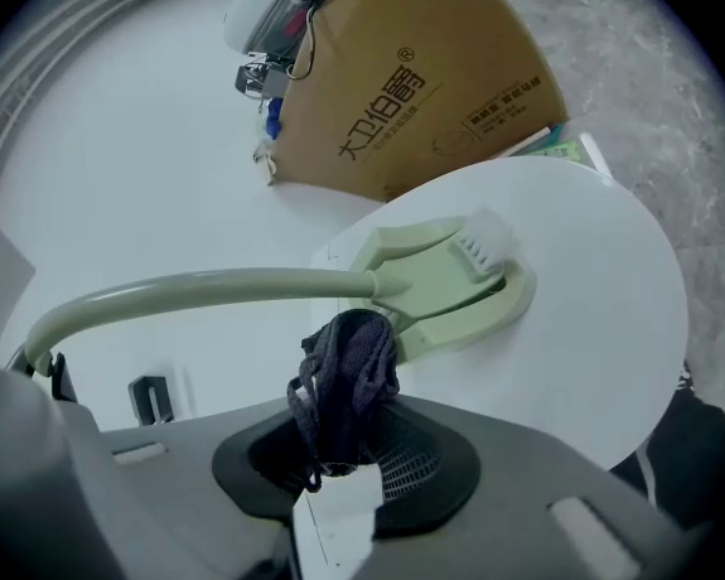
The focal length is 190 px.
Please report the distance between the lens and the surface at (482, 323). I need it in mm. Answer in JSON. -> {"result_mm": 108}
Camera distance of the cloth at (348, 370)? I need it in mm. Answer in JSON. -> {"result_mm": 91}
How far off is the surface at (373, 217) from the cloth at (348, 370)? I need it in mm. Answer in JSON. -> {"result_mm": 282}
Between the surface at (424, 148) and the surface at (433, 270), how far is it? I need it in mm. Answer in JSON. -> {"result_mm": 599}
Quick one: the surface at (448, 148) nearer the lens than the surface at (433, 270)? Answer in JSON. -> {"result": false}
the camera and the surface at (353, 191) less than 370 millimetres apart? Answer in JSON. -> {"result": false}
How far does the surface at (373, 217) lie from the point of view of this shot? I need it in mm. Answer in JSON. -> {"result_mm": 318}
